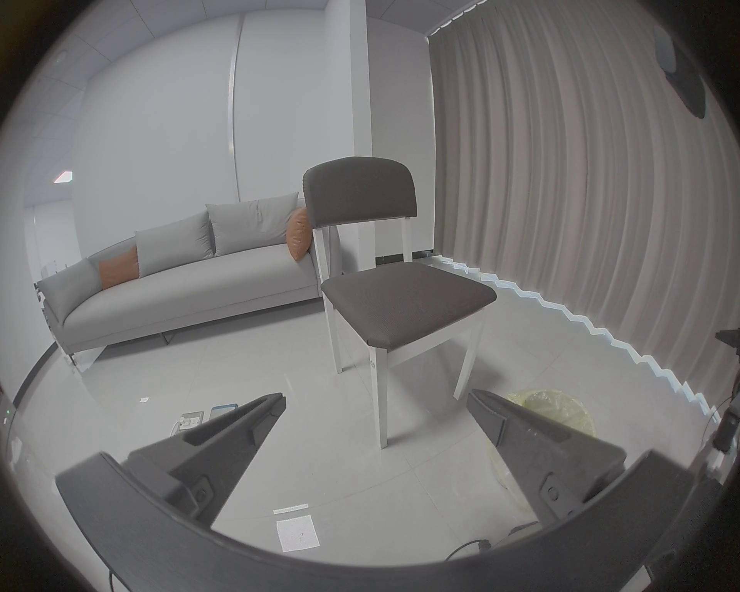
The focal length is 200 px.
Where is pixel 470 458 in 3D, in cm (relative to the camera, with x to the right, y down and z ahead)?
(29.9, 48.6, 46.1)

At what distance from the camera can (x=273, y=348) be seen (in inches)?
38.29

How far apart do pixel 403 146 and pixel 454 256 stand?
1.299 m

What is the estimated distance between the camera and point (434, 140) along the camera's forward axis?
1840 mm

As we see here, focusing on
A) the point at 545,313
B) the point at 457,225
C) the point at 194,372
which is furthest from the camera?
the point at 457,225

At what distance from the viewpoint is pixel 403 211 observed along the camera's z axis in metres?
0.654

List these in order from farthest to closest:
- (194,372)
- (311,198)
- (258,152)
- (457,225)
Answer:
(457,225), (258,152), (194,372), (311,198)

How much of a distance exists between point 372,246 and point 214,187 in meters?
1.453

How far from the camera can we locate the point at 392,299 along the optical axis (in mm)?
453

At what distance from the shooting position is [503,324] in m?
1.068

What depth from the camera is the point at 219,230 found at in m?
1.197

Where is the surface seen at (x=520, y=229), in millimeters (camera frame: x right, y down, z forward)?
(1222, -549, 1347)

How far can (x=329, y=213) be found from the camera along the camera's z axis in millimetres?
548

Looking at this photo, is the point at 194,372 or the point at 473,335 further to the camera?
the point at 194,372

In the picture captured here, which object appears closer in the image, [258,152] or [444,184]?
[258,152]

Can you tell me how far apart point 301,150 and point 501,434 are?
202.0 centimetres

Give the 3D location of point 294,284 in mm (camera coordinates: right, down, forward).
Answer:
(-435, -71, 1096)

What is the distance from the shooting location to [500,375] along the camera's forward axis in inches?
29.02

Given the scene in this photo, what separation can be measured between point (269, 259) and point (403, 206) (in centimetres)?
79.3

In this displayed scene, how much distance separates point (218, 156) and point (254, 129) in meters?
0.371

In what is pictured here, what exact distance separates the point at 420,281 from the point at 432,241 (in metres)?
2.002

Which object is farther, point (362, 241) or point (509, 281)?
point (509, 281)

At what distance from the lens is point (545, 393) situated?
0.380 m
